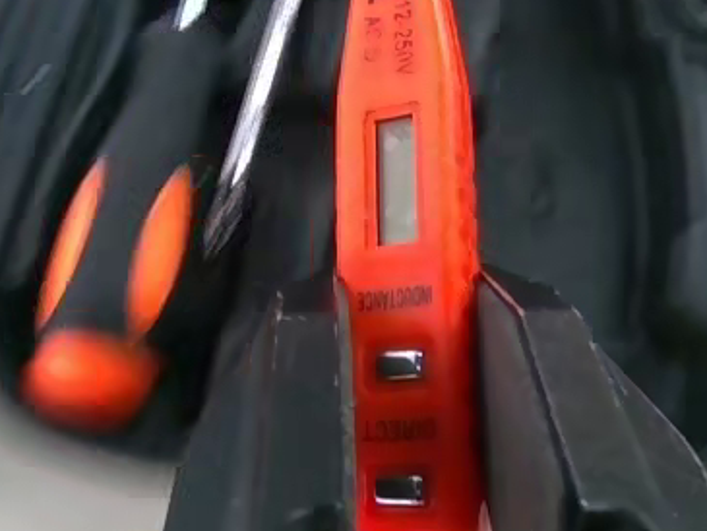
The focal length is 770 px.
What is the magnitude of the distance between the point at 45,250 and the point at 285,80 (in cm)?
5.9

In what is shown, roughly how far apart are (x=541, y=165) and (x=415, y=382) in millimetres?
88

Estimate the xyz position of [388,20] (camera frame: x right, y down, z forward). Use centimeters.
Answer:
(0.5, -3.3, 10.3)

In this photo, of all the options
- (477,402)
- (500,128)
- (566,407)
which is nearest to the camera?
(566,407)

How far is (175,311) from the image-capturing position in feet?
0.432

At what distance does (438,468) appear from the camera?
0.274 feet

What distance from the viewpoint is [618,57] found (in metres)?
0.171

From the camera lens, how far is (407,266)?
90 mm

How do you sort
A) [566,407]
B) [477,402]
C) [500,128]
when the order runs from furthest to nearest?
[500,128] > [477,402] > [566,407]

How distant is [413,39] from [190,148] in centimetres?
5.9

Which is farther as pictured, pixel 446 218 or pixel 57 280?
pixel 57 280

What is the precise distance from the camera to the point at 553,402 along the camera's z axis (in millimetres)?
66

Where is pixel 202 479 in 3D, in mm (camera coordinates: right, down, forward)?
(-12, 17, 62)

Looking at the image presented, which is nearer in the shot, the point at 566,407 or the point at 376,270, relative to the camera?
the point at 566,407

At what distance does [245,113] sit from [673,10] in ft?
0.305

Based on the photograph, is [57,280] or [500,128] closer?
[57,280]

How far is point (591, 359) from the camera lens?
7.2 centimetres

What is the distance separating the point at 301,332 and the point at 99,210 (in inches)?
2.85

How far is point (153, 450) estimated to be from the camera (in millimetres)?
125

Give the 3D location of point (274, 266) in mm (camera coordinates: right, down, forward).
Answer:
(-15, 0, 143)

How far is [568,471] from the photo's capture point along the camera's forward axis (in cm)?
6.1

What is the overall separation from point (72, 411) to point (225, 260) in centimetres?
3.7

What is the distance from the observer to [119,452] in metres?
0.125
